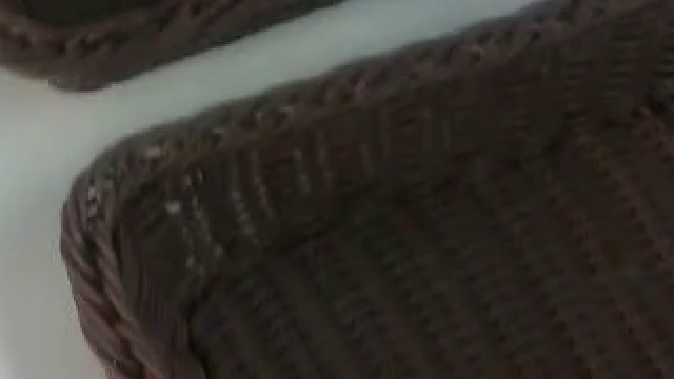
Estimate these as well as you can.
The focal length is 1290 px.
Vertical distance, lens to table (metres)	0.404
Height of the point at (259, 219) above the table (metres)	0.024
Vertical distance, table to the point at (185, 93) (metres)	0.000
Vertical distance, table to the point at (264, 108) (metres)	0.062
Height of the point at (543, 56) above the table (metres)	0.053
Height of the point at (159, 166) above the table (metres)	0.060
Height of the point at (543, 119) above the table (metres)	0.025
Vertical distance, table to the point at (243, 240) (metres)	0.018
